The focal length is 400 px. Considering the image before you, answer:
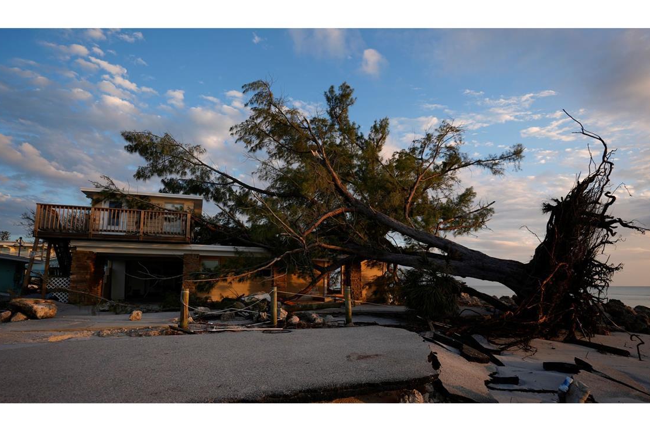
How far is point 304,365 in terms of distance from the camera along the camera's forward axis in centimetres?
538

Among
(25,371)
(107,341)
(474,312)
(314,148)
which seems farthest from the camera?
(314,148)

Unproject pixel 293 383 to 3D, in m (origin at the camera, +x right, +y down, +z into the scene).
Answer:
(-0.36, 1.91, 4.61)

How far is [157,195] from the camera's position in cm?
1755

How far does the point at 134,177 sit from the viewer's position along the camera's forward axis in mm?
18537

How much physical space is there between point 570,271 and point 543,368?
3.10 meters

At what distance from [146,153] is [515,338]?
15.7m

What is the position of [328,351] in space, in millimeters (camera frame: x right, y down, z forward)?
(51, 2094, 6238)

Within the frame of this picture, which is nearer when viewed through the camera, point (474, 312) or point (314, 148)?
point (474, 312)

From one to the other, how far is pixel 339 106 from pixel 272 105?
12.8 ft

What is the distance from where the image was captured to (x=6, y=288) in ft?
73.3

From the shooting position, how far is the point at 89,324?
9.42m

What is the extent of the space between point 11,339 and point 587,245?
457 inches

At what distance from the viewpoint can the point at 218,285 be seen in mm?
16322

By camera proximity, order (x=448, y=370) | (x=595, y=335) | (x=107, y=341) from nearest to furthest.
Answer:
(x=448, y=370), (x=107, y=341), (x=595, y=335)

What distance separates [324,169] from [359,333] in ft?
23.2

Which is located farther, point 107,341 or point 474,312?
point 474,312

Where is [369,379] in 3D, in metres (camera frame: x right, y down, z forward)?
(0.54, 1.97, 4.88)

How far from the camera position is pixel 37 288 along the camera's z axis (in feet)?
66.6

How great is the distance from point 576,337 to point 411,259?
493 centimetres

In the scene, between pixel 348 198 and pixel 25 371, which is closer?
pixel 25 371

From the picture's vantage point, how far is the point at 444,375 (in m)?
5.40

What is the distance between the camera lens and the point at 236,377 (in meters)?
4.81
